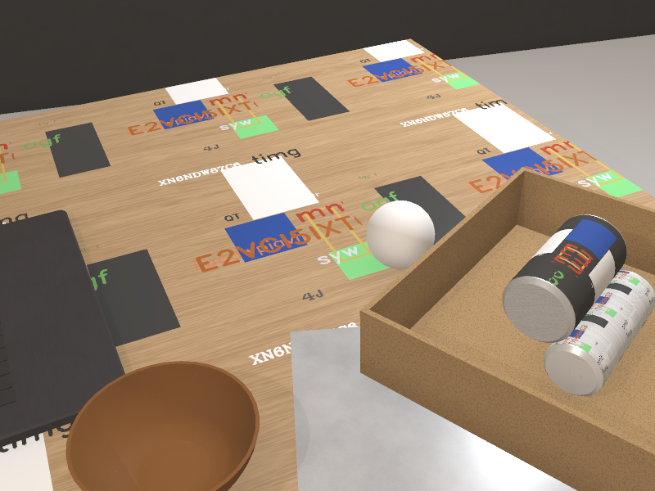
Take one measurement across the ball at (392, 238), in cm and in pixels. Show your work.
Real size ≈ 7.0 cm
Edges: (373, 255), (424, 210)
Size in pixels = sqrt((424 - 373)^2 + (255 - 210)^2) = 68 px
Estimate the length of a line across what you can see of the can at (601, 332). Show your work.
Real size ≈ 4.5 cm
Edges: (583, 319), (626, 351)
Size in pixels = sqrt((626 - 583)^2 + (351 - 319)^2) = 54 px
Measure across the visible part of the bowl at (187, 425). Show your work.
Real size ≈ 14.4 cm
Edges: (72, 425), (259, 425)
Size in pixels = 259 - 72 = 187 px
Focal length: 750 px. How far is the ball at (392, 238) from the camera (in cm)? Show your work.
Depth = focal length * real size / size in pixels = 750 * 7.0 / 68 = 77.2 cm
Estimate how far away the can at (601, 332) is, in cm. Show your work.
Depth = focal length * real size / size in pixels = 750 * 4.5 / 54 = 62.5 cm
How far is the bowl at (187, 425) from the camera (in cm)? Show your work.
Depth = focal length * real size / size in pixels = 750 * 14.4 / 187 = 57.8 cm
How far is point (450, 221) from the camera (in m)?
0.88
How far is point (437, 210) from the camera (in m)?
0.90
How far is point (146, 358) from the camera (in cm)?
70.5
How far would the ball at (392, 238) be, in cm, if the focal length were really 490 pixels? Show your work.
Depth = focal length * real size / size in pixels = 490 * 7.0 / 68 = 50.4 cm
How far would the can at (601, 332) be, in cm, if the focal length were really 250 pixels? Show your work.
Depth = focal length * real size / size in pixels = 250 * 4.5 / 54 = 20.8 cm
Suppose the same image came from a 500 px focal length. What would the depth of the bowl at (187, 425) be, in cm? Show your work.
Depth = focal length * real size / size in pixels = 500 * 14.4 / 187 = 38.5 cm
